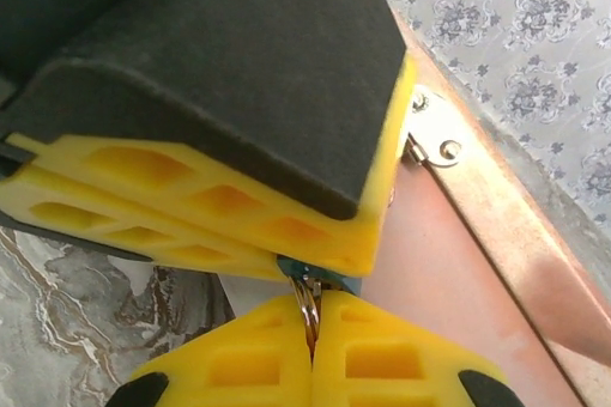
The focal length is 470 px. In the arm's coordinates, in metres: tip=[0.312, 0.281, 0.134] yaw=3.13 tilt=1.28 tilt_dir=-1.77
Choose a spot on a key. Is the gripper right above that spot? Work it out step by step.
Key: at (307, 308)
Spot straight below the gripper: (311, 319)
Gap right in the picture ≈ -0.006 m
Gap up in the picture ≈ -0.003 m
Picture right, in the arm's axes = (cos(yaw), sin(yaw)) = (cos(3.13), sin(3.13)) = (-1.000, 0.012)
Picture up, in the arm's axes = (-sin(yaw), cos(yaw)) = (-0.012, -1.000)
Move = gap right × picture right + gap up × picture up = -0.006 × (-1.000, 0.012) + (-0.003) × (-0.012, -1.000) = (0.006, 0.003) m
Goal = tip + move = (0.312, 0.281) + (0.006, 0.003) = (0.318, 0.284) m
Length of the move = √(0.006² + 0.003²) = 0.007 m
Lined up (within 0.02 m)? 0.007 < 0.02, so yes
